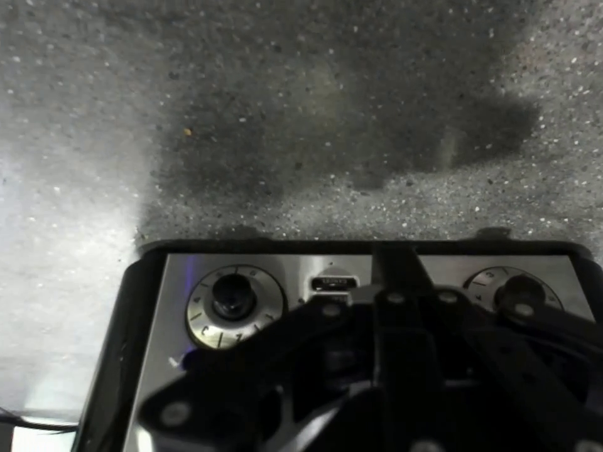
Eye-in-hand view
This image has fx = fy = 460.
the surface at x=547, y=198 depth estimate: 9.5 inches.
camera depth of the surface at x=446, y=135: 8.2 inches.
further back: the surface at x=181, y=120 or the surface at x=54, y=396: The surface at x=54, y=396.
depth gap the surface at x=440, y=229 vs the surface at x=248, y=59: 3.5 inches.
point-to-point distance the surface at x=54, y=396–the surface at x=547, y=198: 20.0 inches.
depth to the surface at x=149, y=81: 7.2 inches.
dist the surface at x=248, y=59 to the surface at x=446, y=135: 3.7 inches.
